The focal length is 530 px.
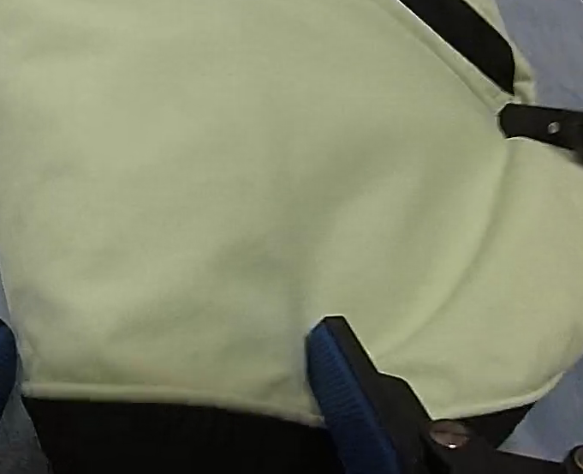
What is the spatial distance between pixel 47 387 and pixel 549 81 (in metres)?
0.333

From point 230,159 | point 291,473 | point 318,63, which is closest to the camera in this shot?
point 291,473

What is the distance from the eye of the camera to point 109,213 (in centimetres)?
11.0

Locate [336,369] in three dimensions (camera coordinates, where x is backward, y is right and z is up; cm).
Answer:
(-10.4, 1.0, -2.6)

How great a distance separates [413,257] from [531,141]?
4.12 inches

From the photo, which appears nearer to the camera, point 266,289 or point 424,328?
point 266,289

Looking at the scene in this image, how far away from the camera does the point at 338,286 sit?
0.136m

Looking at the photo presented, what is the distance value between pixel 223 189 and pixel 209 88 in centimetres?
3.1

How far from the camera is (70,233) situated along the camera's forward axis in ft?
0.349

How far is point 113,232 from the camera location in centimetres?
10.8

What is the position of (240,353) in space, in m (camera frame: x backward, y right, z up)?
(-0.110, -0.010, -0.025)

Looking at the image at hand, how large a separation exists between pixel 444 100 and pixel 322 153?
0.078m

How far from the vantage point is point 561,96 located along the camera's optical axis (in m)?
0.306

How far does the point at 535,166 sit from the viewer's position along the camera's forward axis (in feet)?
0.667

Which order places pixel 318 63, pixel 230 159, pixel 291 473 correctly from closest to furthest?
pixel 291 473
pixel 230 159
pixel 318 63

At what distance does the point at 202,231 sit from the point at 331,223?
40mm

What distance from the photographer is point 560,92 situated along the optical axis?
30.8 cm

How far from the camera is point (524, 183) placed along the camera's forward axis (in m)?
0.194

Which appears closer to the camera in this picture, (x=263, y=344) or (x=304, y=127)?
(x=263, y=344)

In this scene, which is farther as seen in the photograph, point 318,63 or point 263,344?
point 318,63

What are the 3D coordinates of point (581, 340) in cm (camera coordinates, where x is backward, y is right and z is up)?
(-16.8, 10.7, -3.8)

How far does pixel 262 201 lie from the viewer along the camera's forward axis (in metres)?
0.129

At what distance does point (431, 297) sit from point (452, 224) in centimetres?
3.0
